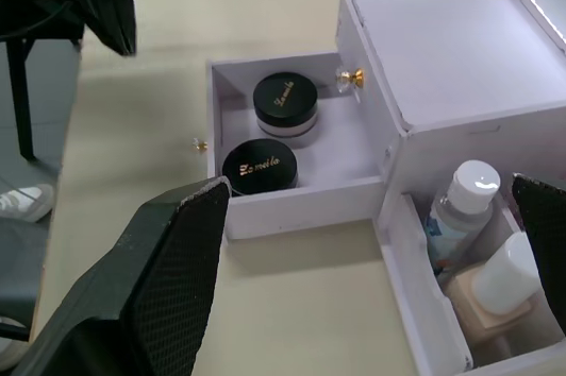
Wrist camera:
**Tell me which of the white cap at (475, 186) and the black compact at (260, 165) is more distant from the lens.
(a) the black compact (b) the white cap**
(a) the black compact

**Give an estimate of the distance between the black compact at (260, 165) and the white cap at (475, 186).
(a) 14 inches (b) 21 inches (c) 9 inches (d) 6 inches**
(d) 6 inches

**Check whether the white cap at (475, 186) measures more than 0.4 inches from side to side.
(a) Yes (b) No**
(a) Yes

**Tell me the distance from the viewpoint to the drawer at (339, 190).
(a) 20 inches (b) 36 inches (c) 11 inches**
(c) 11 inches

